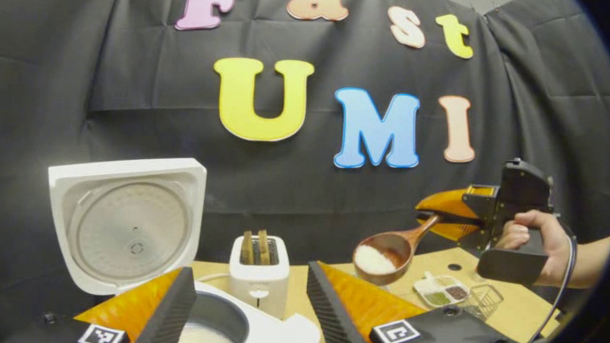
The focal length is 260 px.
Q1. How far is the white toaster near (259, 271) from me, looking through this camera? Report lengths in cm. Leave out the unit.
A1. 50.6

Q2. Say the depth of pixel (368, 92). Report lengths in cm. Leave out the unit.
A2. 90.6

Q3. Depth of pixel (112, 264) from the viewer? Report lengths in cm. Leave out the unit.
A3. 28.8

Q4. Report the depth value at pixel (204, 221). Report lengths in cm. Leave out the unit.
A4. 85.2

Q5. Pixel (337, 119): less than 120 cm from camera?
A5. Yes.

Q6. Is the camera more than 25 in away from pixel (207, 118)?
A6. Yes.

